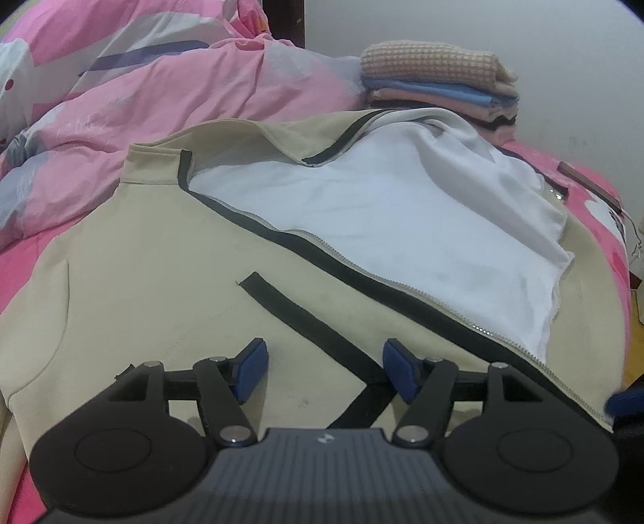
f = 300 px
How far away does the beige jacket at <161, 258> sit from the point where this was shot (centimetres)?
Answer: Roughly 23.2 centimetres from the viewpoint.
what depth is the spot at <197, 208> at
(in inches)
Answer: Close to 11.6 inches.
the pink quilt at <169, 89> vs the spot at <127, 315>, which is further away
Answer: It would be the pink quilt at <169, 89>.
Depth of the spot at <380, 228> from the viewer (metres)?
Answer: Looks like 0.253 metres.
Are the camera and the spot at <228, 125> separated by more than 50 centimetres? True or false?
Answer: False.
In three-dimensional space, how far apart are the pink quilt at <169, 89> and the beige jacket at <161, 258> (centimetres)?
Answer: approx 35.2 centimetres
